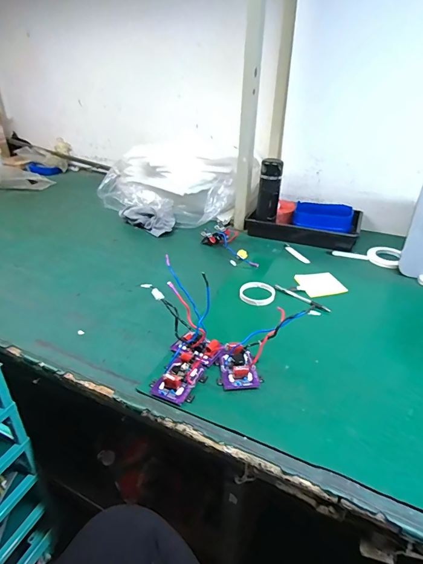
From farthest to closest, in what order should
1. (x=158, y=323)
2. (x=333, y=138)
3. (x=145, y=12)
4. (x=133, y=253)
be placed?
(x=145, y=12), (x=333, y=138), (x=133, y=253), (x=158, y=323)

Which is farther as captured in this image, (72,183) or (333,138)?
(72,183)

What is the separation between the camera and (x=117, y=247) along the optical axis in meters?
1.189

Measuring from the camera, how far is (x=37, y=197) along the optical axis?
165.0 cm

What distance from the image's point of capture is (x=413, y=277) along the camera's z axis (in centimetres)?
99.8

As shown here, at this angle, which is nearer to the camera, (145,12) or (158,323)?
(158,323)

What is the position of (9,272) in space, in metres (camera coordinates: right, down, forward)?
(-0.597, -0.029, 1.044)

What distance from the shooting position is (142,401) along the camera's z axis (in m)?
0.615

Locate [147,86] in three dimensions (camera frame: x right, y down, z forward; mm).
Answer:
(-328, -996, 1798)

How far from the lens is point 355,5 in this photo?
1.075m

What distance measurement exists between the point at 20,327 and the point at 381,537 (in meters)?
0.832

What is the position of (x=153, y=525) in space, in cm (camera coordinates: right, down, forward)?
(-7.7, 32.7, 47.4)

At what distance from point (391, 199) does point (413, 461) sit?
101.0 cm

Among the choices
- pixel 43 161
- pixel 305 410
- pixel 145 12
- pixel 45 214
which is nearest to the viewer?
pixel 305 410

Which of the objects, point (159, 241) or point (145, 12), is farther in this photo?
point (145, 12)

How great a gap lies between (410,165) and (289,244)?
513mm

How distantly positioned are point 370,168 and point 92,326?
1096mm

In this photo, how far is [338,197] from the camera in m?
1.349

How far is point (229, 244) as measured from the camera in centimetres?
117.5

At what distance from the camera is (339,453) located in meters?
0.537

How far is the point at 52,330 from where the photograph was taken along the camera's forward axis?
79.5 cm

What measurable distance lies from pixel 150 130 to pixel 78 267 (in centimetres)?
110.9

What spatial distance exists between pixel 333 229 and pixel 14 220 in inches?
48.55
